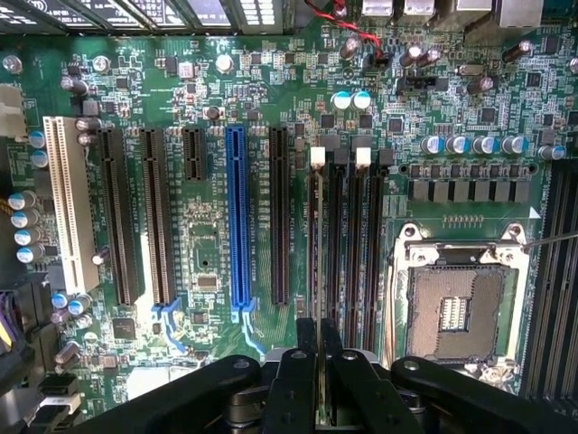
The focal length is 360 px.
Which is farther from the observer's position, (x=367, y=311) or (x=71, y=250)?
(x=367, y=311)

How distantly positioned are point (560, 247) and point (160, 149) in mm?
214

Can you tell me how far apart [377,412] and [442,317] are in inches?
5.30

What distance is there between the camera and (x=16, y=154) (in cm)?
17.6

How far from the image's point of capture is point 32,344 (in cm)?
17.6

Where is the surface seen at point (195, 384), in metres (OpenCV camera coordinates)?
(-0.024, 0.041, 0.090)

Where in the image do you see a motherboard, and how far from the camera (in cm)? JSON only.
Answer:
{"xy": [209, 163], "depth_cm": 17.9}

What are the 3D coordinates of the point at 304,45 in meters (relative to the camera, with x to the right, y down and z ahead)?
(0.008, -0.083, 0.168)

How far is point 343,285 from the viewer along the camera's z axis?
191 mm

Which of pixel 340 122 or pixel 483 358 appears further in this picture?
pixel 483 358

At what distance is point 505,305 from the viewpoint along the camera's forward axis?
195mm

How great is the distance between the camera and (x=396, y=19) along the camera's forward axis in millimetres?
160

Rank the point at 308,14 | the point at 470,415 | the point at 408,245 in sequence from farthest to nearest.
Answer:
the point at 408,245
the point at 308,14
the point at 470,415

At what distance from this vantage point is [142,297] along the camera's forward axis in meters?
0.193

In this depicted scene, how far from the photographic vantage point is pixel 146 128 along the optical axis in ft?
0.544

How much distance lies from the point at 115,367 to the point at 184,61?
0.170 m

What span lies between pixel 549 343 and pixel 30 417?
299mm

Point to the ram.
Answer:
[318, 262]

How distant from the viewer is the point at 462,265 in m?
0.188
